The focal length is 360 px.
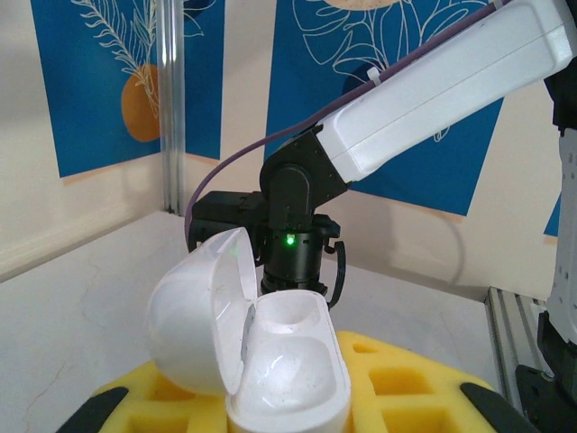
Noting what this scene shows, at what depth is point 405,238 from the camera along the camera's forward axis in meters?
0.70

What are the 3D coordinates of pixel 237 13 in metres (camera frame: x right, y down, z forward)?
(-0.102, -0.395, 0.693)

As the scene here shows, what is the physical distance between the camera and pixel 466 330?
1.775 feet

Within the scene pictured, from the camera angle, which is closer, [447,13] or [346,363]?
[346,363]

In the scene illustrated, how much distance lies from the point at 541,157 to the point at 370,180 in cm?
28.0

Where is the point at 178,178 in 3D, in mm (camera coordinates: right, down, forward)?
(-273, -89, 867)

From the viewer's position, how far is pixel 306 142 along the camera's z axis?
27.8cm

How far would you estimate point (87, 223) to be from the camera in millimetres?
685

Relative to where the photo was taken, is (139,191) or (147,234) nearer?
(147,234)

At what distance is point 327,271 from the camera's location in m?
0.66

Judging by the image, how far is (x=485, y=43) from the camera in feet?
0.78

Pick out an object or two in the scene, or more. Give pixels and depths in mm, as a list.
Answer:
- white charging case (290, 362): 63 mm

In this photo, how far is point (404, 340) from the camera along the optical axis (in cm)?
50.7

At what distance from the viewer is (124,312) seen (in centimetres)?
50.3

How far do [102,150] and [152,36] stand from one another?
0.26m

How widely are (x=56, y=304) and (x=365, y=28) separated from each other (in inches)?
25.97

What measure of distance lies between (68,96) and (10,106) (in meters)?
0.10

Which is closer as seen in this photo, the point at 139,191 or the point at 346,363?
the point at 346,363
